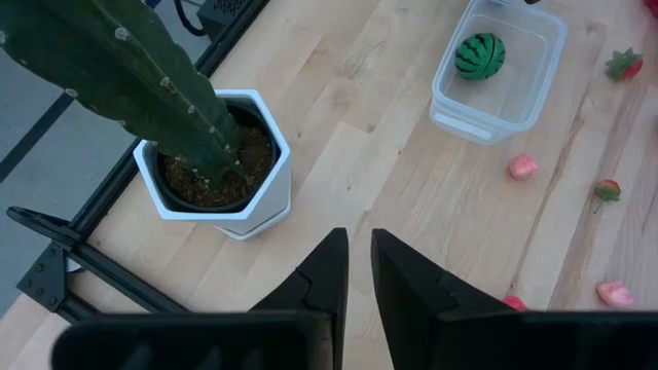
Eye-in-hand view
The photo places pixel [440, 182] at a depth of 43 cm.
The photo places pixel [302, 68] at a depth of 49 cm.
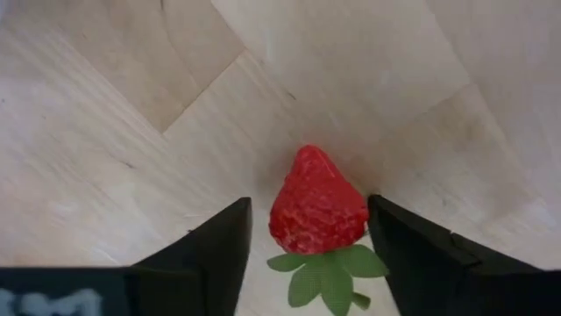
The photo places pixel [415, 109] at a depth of 9 cm.
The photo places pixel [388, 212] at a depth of 9 cm.
